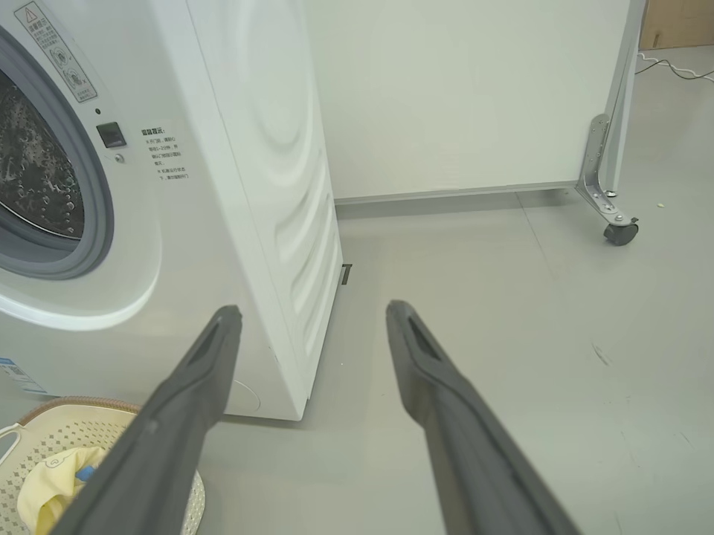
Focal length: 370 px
Along the optical axis, the point at [321, 185] is offset behind the point at [181, 389] by 59 centimeters.
The point at [114, 126] has a depth from the camera of 31 centimeters.
From the lens, the point at [326, 228] is about 70 centimeters away.
The point at [373, 232] has a depth from the camera of 101 centimeters.
The camera is separated from the point at [62, 423] by 49 centimeters.
Taking depth into account, the point at [326, 228] and the point at [321, 185] are 8 centimeters apart.
